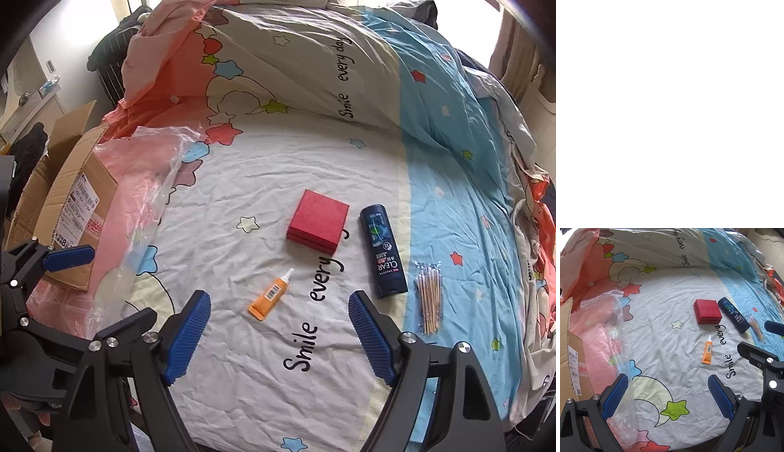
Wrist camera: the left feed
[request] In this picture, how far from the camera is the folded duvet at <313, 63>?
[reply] 320 mm.
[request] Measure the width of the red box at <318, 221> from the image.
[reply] 68 mm.
